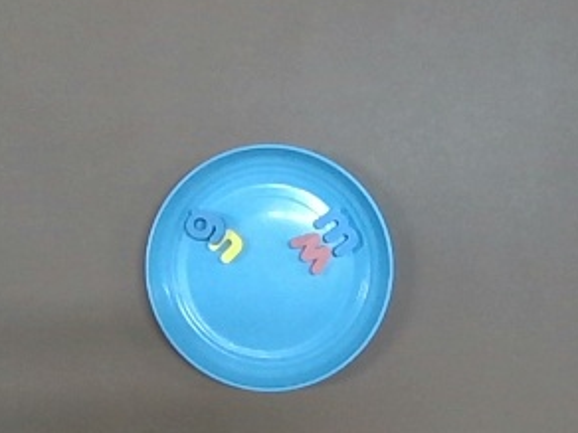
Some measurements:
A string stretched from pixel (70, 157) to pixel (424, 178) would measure 0.29m.
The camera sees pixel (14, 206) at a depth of 0.63m.
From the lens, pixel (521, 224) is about 0.63m away.
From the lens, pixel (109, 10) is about 0.63m away.
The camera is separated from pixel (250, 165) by 0.62m.
